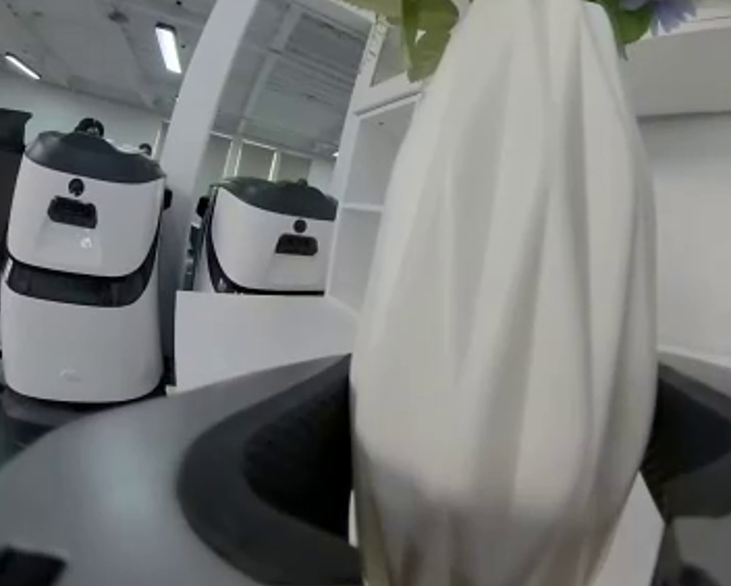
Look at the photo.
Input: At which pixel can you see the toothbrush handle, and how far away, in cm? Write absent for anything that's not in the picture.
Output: absent
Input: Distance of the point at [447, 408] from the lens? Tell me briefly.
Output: Roughly 7.5 centimeters.
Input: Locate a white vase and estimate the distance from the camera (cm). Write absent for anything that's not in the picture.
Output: [505, 302], 6.6 centimeters
